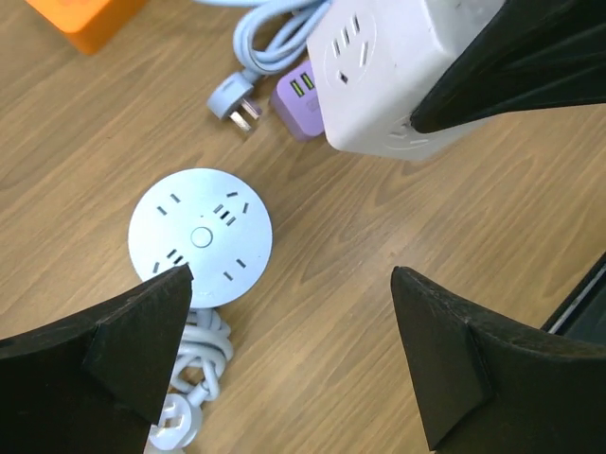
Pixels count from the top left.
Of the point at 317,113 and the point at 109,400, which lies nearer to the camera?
the point at 109,400
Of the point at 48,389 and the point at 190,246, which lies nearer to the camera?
the point at 48,389
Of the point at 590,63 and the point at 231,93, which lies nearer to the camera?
the point at 590,63
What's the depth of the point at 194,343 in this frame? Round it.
24cm
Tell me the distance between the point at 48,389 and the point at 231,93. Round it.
24cm
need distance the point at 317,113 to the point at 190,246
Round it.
13cm
